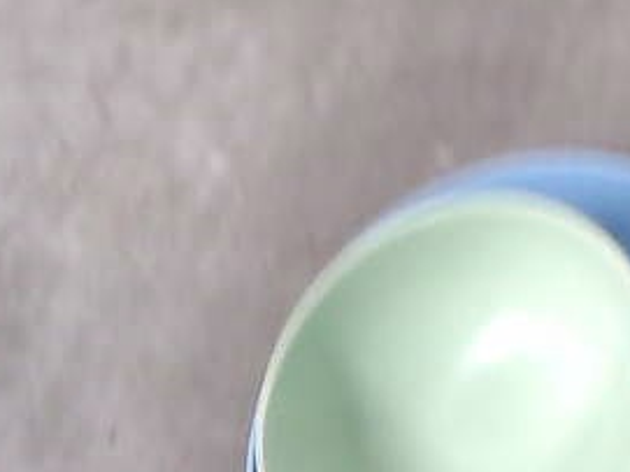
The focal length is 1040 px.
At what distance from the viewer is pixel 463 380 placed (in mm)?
370

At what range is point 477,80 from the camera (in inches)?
16.98

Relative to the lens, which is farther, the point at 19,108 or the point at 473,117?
the point at 19,108

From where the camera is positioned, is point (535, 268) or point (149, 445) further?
point (149, 445)

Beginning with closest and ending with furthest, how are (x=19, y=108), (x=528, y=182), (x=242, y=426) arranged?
(x=528, y=182)
(x=242, y=426)
(x=19, y=108)

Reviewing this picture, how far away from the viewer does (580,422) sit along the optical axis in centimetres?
33.9

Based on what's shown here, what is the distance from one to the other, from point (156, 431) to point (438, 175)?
159 millimetres

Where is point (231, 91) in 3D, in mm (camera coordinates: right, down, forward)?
(-39, -69, 515)

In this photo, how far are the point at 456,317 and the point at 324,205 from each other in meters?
0.100

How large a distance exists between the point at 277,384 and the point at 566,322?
10.2cm

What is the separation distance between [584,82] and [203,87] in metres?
0.204

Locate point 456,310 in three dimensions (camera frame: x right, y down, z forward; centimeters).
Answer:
(5.0, 2.6, 37.0)

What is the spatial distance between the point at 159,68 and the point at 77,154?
0.061 m

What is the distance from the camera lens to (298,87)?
1.607 ft

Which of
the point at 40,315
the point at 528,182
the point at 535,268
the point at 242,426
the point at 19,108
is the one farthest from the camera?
the point at 19,108

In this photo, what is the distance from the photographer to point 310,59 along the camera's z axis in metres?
0.494

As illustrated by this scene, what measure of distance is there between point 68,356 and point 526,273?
0.785 feet

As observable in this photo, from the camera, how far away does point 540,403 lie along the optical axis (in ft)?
1.154

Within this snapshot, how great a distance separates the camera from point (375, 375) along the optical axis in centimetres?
37.1

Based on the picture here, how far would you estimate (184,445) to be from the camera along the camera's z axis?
1.425 ft

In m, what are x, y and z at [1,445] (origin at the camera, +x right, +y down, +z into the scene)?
(-0.143, 0.097, 0.497)

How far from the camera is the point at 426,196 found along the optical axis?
0.421 metres

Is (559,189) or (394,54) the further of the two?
(394,54)
